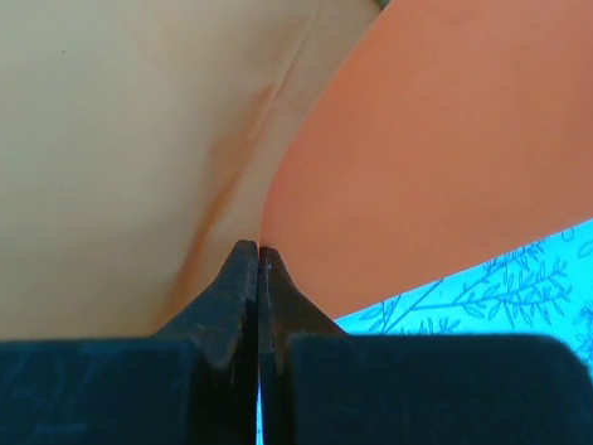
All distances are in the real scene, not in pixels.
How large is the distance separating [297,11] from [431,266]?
10.7 cm

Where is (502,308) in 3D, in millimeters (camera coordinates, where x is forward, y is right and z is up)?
(205, 82, -34)

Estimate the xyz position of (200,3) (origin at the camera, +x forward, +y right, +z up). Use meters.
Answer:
(0.169, -0.034, 0.078)

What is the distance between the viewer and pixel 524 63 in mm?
193

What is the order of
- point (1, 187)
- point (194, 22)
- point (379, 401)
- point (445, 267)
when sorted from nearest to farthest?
point (379, 401), point (1, 187), point (194, 22), point (445, 267)

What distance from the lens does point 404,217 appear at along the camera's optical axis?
18.2cm

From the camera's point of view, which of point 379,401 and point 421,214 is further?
point 421,214

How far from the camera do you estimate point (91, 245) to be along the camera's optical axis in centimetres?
15.6

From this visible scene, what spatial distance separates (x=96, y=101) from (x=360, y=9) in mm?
106

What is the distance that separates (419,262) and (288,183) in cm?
5.8

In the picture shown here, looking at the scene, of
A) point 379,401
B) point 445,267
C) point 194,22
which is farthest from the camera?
point 445,267

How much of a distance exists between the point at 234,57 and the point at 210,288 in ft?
0.32

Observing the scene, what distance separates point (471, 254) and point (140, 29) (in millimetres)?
148

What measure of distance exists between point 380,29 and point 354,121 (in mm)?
38

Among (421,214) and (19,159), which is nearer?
(19,159)

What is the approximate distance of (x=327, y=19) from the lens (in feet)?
0.60

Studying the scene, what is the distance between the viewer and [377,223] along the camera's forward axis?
0.587ft

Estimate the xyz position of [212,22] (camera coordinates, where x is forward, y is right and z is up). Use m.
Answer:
(0.170, -0.030, 0.071)

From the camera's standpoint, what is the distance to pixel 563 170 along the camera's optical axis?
8.14 inches

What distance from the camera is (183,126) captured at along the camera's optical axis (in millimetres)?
166

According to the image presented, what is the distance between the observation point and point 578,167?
0.686 ft

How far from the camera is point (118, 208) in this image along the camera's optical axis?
0.16 metres

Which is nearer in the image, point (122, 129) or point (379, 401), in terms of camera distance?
point (379, 401)
